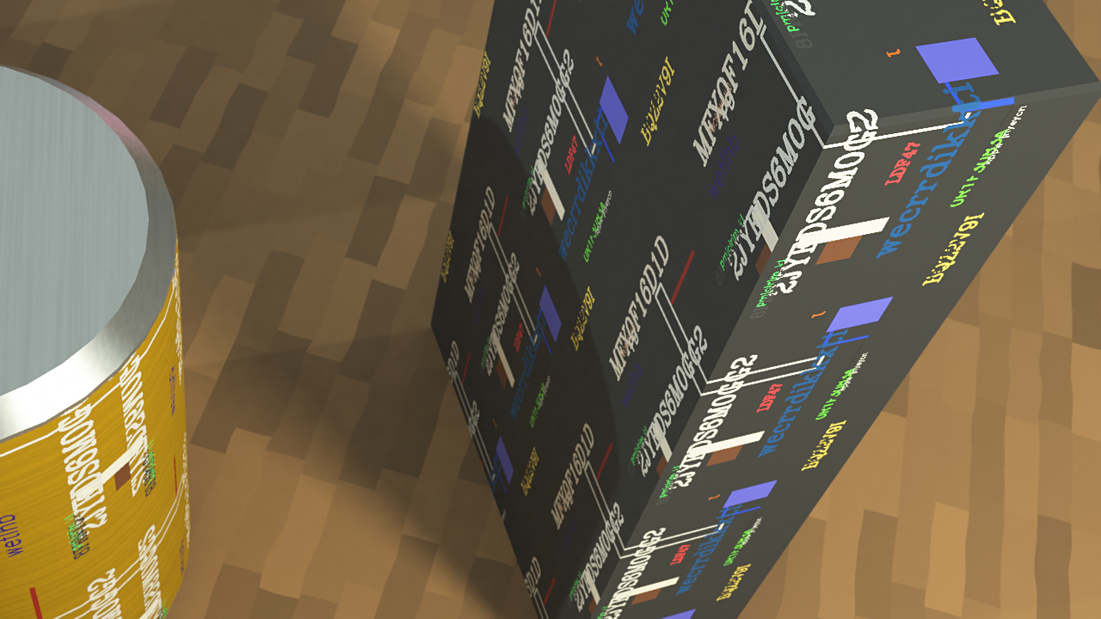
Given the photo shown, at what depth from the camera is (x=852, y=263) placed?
0.200 m

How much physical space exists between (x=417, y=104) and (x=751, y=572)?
0.539 ft

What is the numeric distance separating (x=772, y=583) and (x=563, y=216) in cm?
11.8

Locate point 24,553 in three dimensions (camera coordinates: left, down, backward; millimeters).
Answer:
(82, 38, -232)

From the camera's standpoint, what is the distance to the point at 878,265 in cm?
20.3

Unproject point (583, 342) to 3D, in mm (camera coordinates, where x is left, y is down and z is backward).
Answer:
(-6, 6, -260)

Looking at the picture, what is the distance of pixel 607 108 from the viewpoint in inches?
9.07

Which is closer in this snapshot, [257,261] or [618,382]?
[618,382]

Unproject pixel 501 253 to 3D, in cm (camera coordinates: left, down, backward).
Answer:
(1.0, -1.1, -29.3)

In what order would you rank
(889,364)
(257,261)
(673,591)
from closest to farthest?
(889,364) → (673,591) → (257,261)

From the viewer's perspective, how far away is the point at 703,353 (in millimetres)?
215

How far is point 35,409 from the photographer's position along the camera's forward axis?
0.675 ft

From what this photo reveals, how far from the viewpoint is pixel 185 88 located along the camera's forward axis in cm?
38.4

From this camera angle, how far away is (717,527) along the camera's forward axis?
0.876 feet

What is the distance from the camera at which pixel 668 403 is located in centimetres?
23.0

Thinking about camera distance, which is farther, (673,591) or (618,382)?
(673,591)

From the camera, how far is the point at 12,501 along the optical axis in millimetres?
218

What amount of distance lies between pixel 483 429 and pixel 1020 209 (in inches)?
6.03

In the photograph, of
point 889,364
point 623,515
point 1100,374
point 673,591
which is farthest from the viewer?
point 1100,374

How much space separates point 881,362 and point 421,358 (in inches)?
5.68

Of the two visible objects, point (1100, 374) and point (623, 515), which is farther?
point (1100, 374)

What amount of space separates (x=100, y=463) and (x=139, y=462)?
0.045 feet

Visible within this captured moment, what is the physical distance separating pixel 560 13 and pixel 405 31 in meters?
0.176
